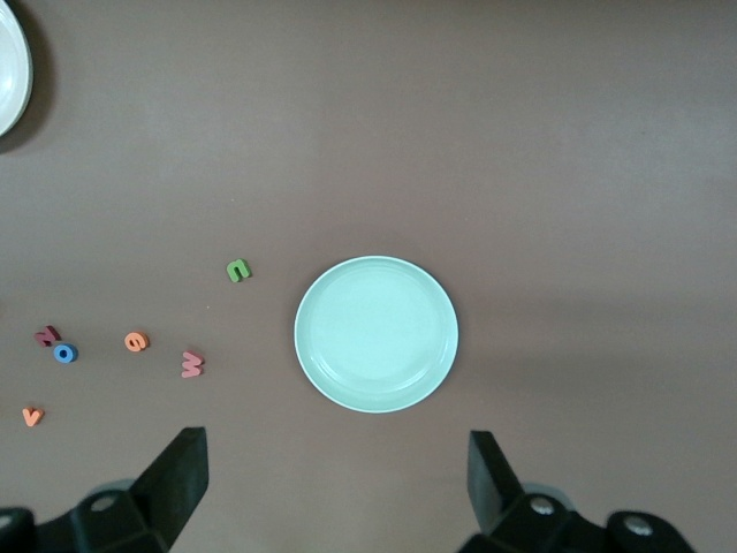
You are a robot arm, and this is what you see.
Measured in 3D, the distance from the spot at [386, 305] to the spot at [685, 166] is 38.6 cm.
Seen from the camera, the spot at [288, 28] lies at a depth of 50.3 cm.
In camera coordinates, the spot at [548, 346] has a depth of 55.9 cm.
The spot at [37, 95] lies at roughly 52.7 cm from the camera.
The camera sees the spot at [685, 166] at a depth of 51.4 cm.
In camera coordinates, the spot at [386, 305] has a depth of 55.2 cm.
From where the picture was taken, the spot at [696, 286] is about 53.9 cm away.
